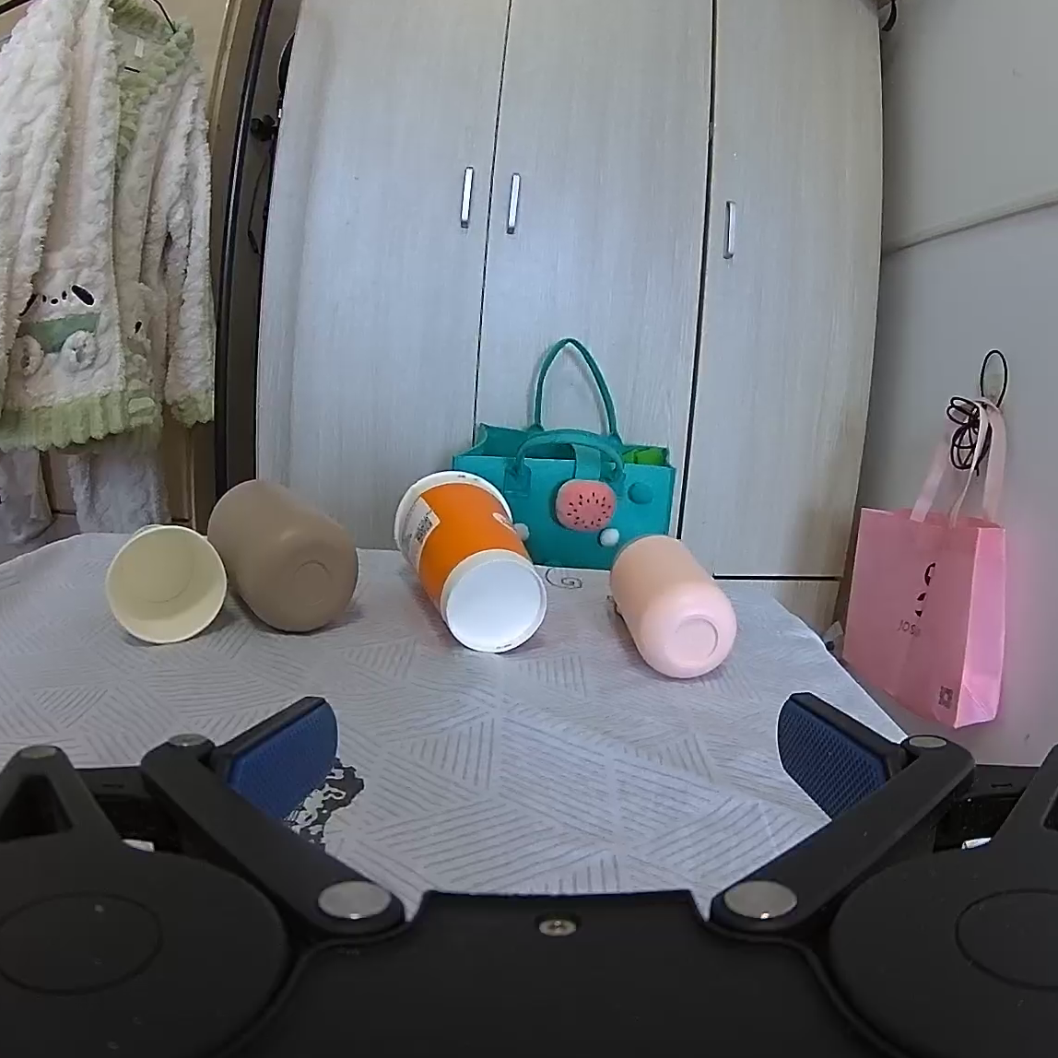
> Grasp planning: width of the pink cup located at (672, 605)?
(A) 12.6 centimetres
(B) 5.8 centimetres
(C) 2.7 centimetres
B
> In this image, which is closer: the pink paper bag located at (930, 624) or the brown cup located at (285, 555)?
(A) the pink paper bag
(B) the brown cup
B
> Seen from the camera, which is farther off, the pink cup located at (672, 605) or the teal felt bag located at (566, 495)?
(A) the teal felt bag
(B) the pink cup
A
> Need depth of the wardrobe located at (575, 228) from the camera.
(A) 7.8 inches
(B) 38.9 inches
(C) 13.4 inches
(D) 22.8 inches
B
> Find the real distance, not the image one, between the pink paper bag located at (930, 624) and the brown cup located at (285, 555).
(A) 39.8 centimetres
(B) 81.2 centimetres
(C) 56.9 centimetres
B
